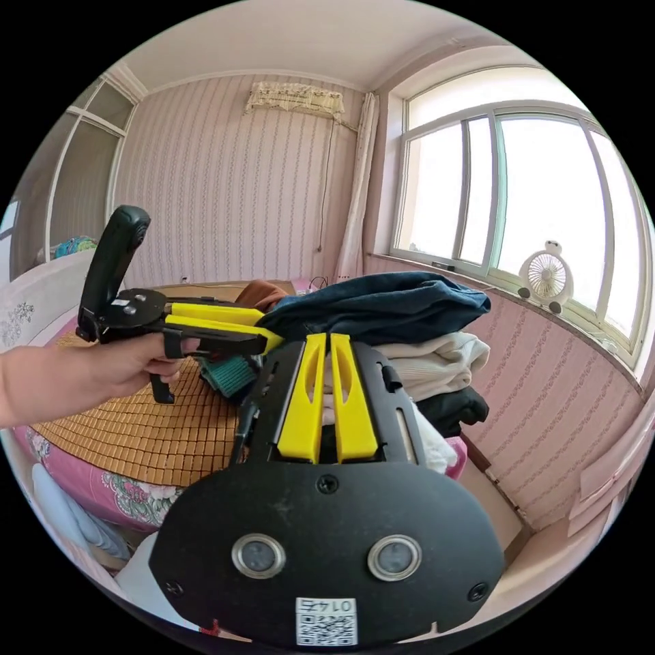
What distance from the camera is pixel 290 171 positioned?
1.52 m

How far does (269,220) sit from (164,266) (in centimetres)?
126.3

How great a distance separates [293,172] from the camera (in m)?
1.54

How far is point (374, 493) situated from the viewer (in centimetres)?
4.1

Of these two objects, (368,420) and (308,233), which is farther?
(308,233)

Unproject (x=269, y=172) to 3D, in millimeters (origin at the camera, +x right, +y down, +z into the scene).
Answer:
(-602, -1645, 1471)

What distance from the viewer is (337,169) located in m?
1.62

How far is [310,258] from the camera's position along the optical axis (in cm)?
205.4

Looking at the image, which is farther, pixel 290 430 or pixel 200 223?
pixel 200 223

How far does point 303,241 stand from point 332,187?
2.240ft

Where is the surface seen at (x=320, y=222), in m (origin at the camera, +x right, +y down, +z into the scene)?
(-0.099, -1.235, 1.885)

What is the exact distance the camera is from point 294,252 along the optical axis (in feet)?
6.45

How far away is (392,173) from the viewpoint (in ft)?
4.86

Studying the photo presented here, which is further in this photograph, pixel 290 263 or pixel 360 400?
pixel 290 263

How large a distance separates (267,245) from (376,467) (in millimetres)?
2156

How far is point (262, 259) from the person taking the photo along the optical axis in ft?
6.21

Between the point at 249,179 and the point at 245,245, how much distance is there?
2.287ft

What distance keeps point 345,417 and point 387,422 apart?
16 millimetres

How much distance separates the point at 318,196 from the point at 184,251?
1.53m

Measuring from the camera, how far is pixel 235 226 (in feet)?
5.39

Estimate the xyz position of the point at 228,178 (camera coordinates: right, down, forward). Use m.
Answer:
(-1.001, -1.561, 1.373)
